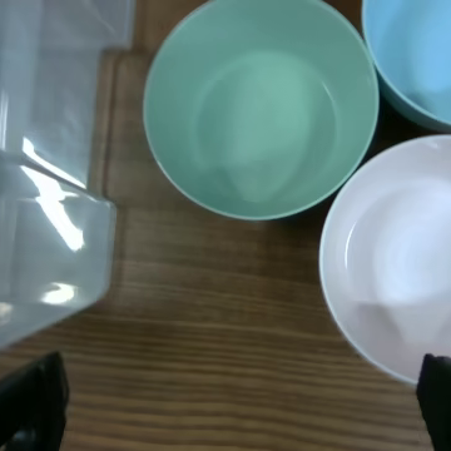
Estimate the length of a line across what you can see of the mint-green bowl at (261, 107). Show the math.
Actual span: about 11.7 cm
Edge pixels: (144, 109), (377, 109)
Span in the image = 377 - 144 = 233 px
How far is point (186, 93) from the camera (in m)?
0.24
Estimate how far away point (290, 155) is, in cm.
24.6
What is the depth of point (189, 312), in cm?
24.9
